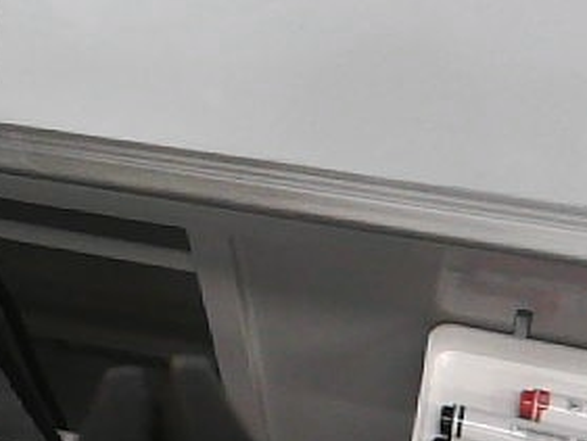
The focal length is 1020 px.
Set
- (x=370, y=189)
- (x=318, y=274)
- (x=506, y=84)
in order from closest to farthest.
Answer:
(x=506, y=84) → (x=370, y=189) → (x=318, y=274)

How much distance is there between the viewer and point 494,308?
1.539ft

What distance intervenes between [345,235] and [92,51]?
0.115 metres

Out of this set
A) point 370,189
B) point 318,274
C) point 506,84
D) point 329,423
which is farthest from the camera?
point 329,423

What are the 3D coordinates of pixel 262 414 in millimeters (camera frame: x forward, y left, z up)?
(604, 19, -112)

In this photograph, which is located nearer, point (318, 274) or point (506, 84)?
point (506, 84)

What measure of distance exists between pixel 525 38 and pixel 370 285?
0.168m

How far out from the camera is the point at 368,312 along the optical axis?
19.39 inches

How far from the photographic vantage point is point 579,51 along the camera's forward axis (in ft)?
1.098

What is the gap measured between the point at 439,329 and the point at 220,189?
0.503 feet

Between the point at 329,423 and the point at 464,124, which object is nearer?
the point at 464,124

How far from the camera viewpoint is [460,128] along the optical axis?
1.155ft

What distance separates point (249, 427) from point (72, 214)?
19.4 centimetres

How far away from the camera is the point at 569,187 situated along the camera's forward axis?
13.89 inches

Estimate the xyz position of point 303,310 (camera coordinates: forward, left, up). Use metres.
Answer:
(0.501, -0.005, -0.043)

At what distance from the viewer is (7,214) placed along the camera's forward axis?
1.659 feet

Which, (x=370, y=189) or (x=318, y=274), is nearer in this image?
(x=370, y=189)

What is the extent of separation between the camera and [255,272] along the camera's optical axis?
48.1 cm

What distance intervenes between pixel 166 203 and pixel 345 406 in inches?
8.87

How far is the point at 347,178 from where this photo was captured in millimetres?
368

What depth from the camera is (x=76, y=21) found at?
370 millimetres

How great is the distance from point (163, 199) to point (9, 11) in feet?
0.304

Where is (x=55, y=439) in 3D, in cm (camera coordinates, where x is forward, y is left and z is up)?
(71.2, 16.7, -15.4)
